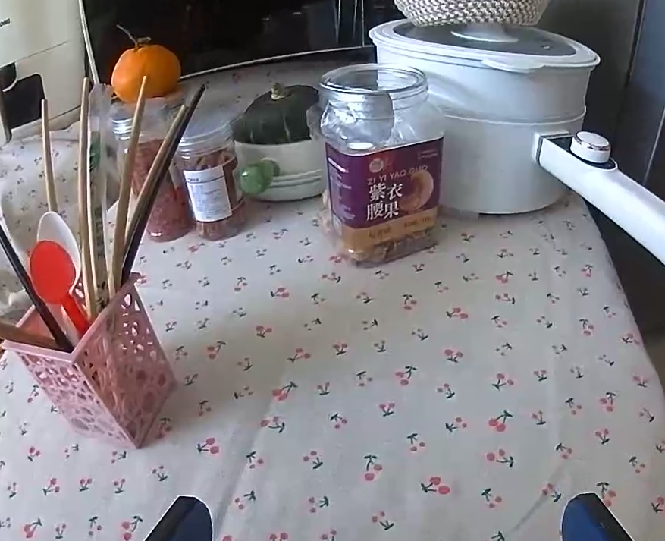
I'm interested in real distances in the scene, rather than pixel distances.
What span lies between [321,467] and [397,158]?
237mm

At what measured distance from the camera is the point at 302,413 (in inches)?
11.94

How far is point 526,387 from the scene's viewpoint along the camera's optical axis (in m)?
0.30

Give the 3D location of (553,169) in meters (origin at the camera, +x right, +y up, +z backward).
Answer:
(0.192, 0.099, -0.382)

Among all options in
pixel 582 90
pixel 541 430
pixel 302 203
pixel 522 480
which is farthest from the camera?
pixel 302 203

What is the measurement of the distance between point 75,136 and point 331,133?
46.9 centimetres

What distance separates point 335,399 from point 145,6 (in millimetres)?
555

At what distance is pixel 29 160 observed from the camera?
599 mm

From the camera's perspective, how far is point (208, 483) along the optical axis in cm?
26.6

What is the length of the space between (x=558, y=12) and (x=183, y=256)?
58.4cm

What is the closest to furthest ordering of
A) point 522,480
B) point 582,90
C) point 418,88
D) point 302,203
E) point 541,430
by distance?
point 522,480 → point 541,430 → point 418,88 → point 582,90 → point 302,203

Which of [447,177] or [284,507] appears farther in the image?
[447,177]

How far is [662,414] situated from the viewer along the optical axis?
26.4cm

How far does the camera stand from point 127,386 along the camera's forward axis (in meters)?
0.28

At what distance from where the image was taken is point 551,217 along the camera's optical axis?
1.528 ft

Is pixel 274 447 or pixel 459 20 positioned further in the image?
pixel 459 20

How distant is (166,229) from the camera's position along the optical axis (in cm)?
47.9

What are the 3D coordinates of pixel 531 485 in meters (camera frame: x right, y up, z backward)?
(0.120, -0.126, -0.241)

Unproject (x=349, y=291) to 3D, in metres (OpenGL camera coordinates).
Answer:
(0.015, -0.018, -0.396)

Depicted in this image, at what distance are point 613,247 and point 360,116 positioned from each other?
1.392 feet

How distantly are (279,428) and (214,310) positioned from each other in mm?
138

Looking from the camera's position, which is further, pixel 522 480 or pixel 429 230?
pixel 429 230

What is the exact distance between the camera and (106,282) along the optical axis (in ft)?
0.86
